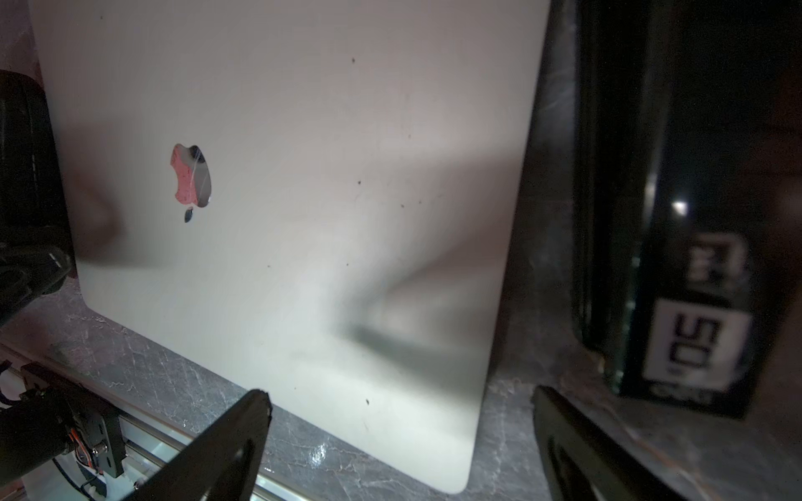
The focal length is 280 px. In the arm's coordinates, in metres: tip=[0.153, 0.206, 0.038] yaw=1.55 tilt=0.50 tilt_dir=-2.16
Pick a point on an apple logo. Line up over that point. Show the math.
Apple logo: pixel (188, 160)
Where the gripper would land: (418, 370)
Offset right in the picture ≈ -0.125 m
Offset up in the picture ≈ 0.078 m
Picture right, in the arm's axes = (cos(yaw), sin(yaw)) = (cos(1.55), sin(1.55)) = (0.021, 1.000)
Picture up, in the arm's axes = (-sin(yaw), cos(yaw)) = (-1.000, 0.021)
Move = offset right · picture right + offset up · picture up = -0.125 · (0.021, 1.000) + 0.078 · (-1.000, 0.021) = (-0.081, -0.123) m
Target = tip + move = (0.153, 0.206) + (-0.081, -0.123) = (0.072, 0.083) m
Distance to move = √((-0.081)² + (-0.123)²) = 0.147 m
Already lined up (within 0.02 m)? 0.147 ≥ 0.02, so no
